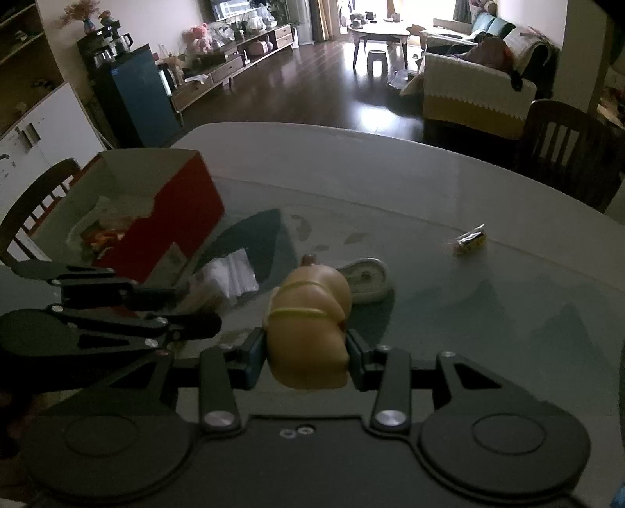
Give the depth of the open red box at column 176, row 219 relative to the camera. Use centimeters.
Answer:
Roughly 31.3 cm.
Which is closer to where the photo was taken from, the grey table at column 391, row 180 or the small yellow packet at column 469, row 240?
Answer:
It's the small yellow packet.
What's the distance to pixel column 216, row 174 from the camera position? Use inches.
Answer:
Looks like 17.7 in.
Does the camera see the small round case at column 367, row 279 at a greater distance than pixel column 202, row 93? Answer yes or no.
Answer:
no
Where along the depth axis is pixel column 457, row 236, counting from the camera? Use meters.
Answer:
Around 0.302 m.
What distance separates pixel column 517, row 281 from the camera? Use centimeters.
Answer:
Its depth is about 25.5 cm.
